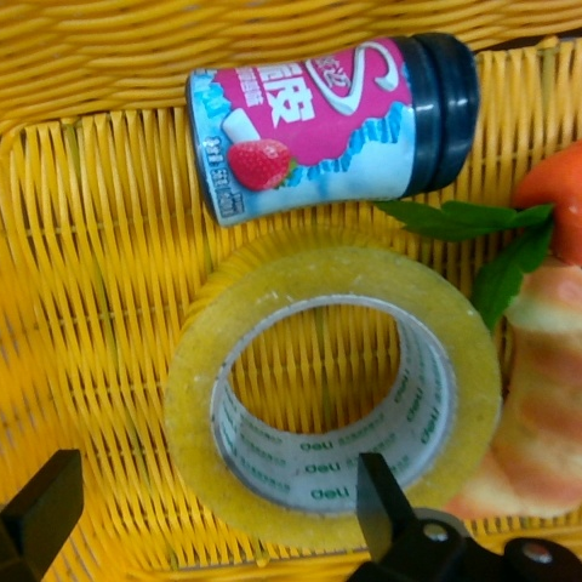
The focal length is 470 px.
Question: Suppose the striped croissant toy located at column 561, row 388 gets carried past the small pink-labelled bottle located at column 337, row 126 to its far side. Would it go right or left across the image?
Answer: left

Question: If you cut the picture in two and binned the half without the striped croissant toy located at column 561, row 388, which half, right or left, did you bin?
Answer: left

